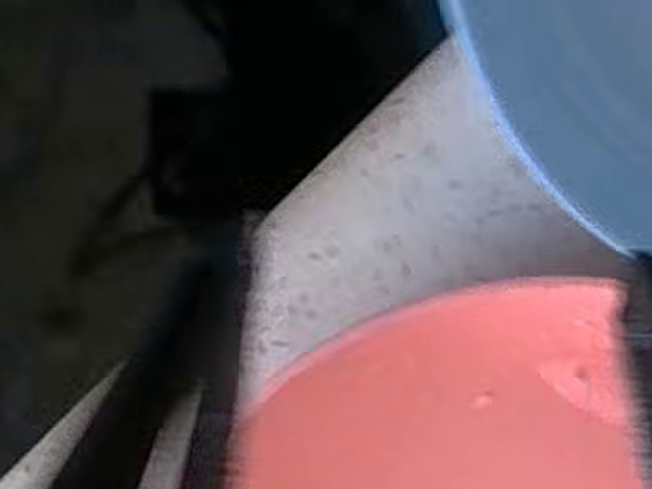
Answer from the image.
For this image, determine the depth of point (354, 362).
Roughly 243 mm
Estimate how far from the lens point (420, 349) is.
Roughly 252 mm
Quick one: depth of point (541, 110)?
Roughly 227 mm
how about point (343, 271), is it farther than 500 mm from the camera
No
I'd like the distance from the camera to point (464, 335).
Roughly 251 mm
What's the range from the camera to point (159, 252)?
Roughly 247 mm
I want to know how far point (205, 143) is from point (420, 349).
Roughly 72 mm
